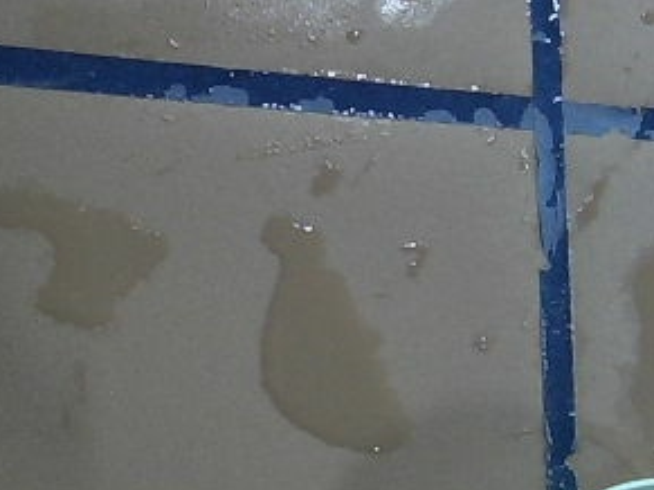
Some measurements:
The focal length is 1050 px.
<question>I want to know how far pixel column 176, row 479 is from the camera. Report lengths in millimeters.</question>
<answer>258 mm</answer>
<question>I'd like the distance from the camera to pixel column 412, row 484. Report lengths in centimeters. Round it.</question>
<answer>28 cm</answer>
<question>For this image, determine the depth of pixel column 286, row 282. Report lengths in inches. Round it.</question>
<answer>11 in</answer>
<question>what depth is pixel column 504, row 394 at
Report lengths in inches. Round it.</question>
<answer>12 in</answer>
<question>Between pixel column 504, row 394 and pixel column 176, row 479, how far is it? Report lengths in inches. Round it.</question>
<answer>4 in</answer>
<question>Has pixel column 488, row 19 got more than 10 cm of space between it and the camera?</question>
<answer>yes</answer>
